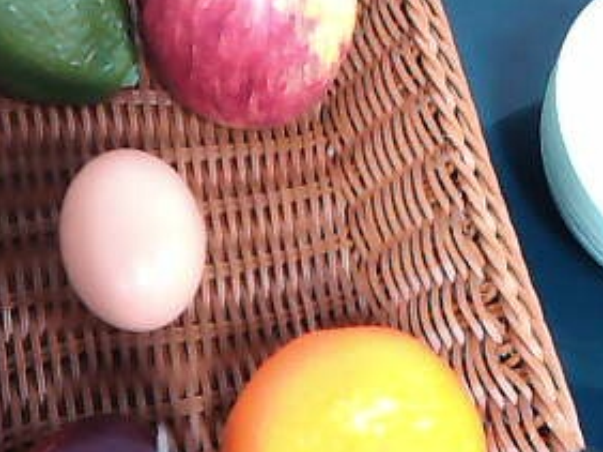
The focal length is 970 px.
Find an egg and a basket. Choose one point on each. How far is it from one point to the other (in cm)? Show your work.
Egg: pixel (133, 238), depth ≈ 28.9 cm
Basket: pixel (358, 213), depth ≈ 35.3 cm
Difference across the image ≈ 6.6 cm
Depth difference = 35.3 - 28.9 = 6.4 cm
Total distance = sqrt(difference across the image^2 + depth difference^2) = sqrt(6.6^2 + 6.4^2) = 9.2 cm
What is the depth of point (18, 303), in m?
0.311
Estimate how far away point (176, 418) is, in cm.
31.4
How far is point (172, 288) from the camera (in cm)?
29.1
